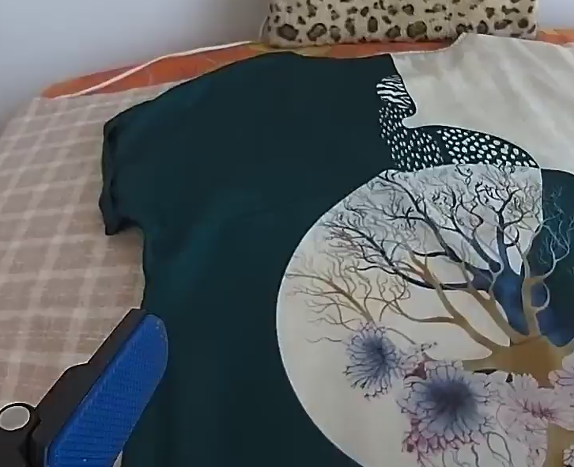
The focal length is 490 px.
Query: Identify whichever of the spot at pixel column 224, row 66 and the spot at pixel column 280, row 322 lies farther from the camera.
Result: The spot at pixel column 224, row 66.
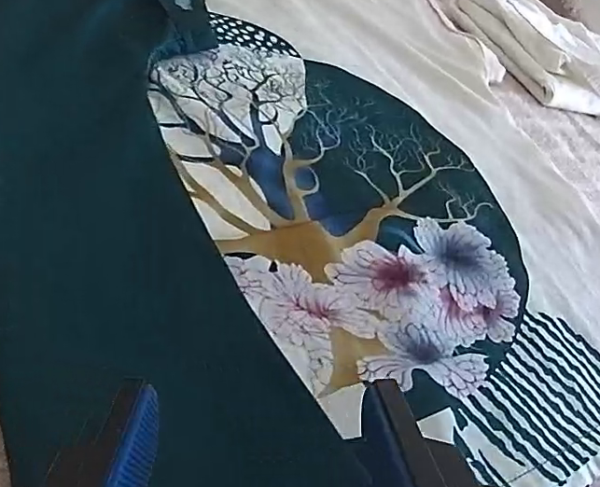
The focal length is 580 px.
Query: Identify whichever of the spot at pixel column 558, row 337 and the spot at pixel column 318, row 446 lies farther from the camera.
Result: The spot at pixel column 558, row 337.
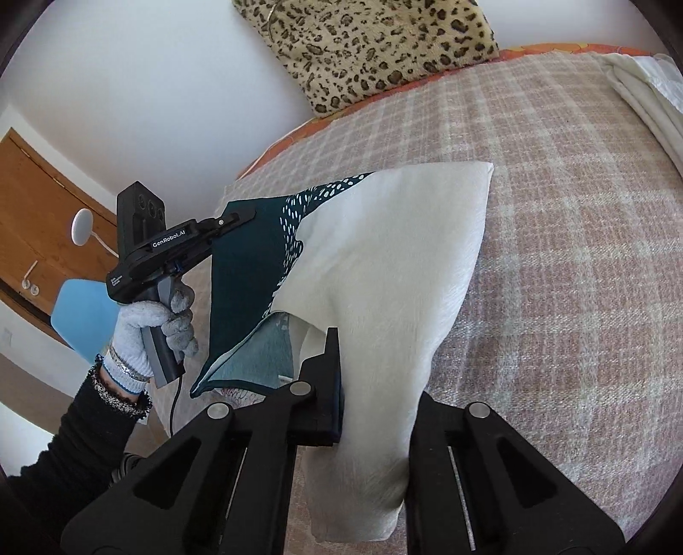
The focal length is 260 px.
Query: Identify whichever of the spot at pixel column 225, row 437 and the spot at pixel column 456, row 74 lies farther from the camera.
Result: The spot at pixel column 456, row 74.
